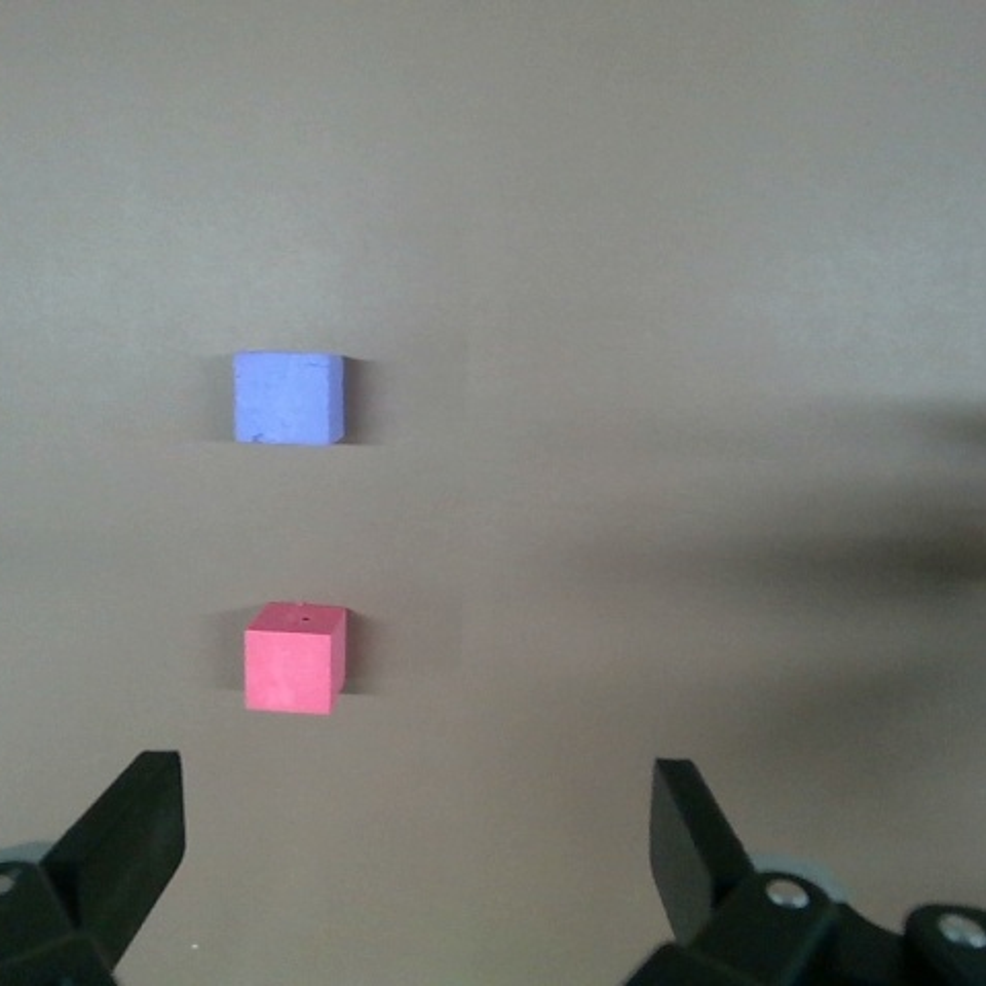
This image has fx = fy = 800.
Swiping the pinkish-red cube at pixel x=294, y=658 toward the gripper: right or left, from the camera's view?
right
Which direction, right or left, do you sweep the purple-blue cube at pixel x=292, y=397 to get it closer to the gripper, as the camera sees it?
right
